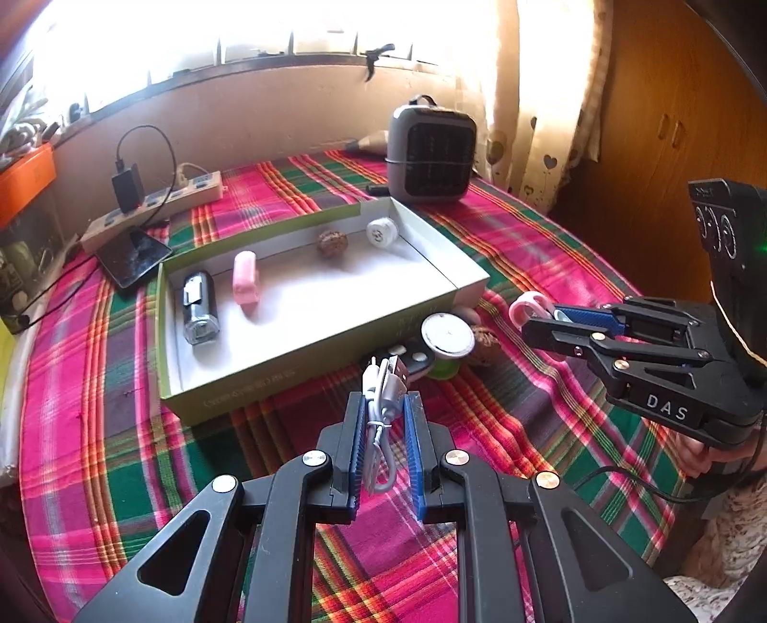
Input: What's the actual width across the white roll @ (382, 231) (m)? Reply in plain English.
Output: From the image, the width of the white roll @ (382, 231) is estimated at 0.031 meters.
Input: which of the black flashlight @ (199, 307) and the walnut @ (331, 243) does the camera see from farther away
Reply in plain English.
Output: Between the black flashlight @ (199, 307) and the walnut @ (331, 243), the more distant from the lens is the walnut.
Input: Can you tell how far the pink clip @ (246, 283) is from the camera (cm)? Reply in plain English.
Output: The camera is separated from the pink clip @ (246, 283) by 20.7 centimeters.
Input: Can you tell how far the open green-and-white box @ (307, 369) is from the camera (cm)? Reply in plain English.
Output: Measured from the camera, the open green-and-white box @ (307, 369) is 17.3 centimeters away.
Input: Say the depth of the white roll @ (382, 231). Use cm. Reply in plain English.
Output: The range from the camera to the white roll @ (382, 231) is 26.8 centimeters.
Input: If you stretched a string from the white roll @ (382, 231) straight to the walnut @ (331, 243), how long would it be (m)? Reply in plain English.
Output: A straight line from the white roll @ (382, 231) to the walnut @ (331, 243) would be 0.051 meters long.
